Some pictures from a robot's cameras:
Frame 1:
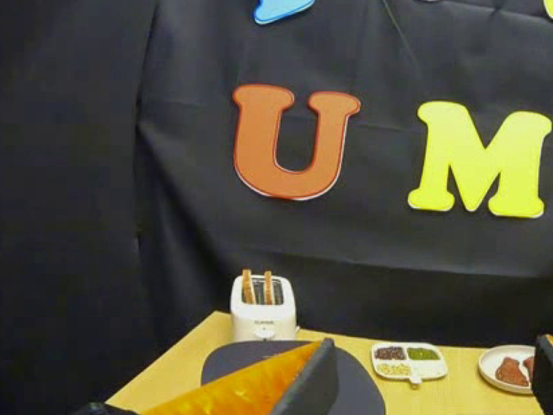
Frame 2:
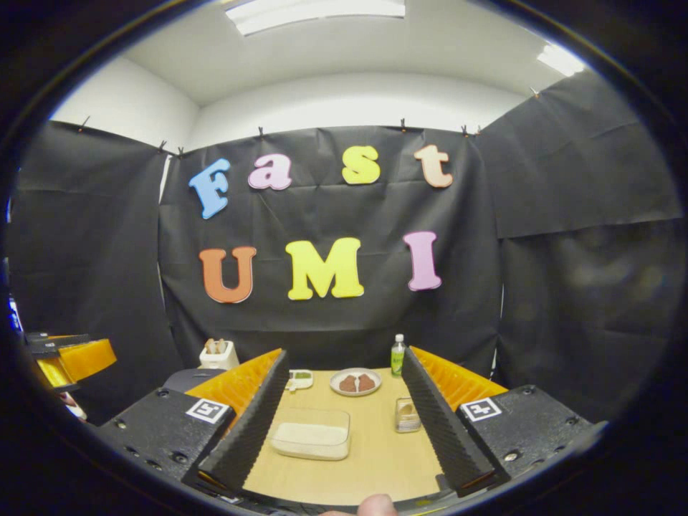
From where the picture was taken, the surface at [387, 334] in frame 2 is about 102.0 centimeters away.
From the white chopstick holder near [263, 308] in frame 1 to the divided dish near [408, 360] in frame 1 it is 32.0 centimeters.
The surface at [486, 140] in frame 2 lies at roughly 103.8 centimeters from the camera.
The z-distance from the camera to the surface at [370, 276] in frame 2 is 106.0 centimeters.
